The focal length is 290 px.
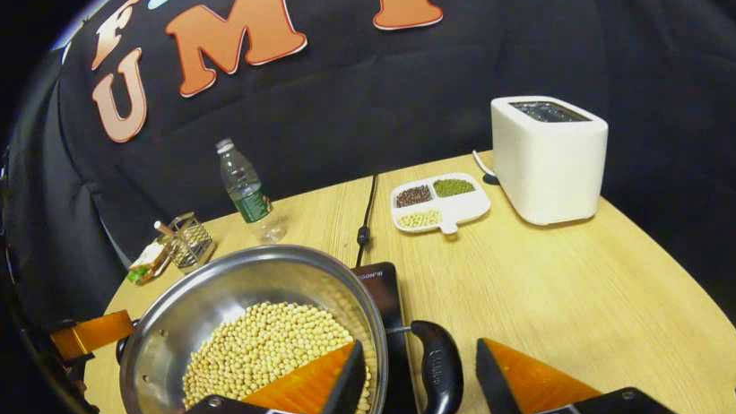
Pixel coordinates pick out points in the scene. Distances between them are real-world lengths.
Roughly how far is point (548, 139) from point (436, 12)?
49.6 centimetres

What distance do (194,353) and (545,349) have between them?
352 millimetres

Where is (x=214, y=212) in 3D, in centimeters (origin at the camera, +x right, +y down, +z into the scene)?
(-48.3, 1.4, 80.8)

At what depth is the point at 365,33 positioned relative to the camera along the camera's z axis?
0.543 metres

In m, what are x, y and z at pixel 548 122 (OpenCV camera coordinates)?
(0.197, -0.113, 0.264)

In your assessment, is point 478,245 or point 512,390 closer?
point 512,390

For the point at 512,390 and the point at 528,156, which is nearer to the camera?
the point at 512,390

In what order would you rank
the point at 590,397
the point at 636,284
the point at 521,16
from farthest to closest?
the point at 521,16 → the point at 636,284 → the point at 590,397

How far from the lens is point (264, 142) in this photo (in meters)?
0.691

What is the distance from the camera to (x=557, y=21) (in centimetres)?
46.7

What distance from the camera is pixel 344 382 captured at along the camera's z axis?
98mm

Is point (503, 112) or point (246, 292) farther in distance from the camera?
point (503, 112)

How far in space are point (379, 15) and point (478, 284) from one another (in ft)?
2.115

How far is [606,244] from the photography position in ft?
0.852

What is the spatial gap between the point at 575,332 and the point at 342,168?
25.47 inches

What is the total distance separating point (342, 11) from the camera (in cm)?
51.0

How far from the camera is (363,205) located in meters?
0.547

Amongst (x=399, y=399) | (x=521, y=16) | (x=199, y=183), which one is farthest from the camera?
(x=199, y=183)

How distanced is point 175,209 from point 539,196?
0.975 m

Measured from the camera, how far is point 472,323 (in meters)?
0.247

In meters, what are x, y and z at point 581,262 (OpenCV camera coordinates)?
(0.241, 0.070, 0.256)

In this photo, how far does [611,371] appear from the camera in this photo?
134 mm

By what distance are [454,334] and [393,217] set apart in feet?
0.796
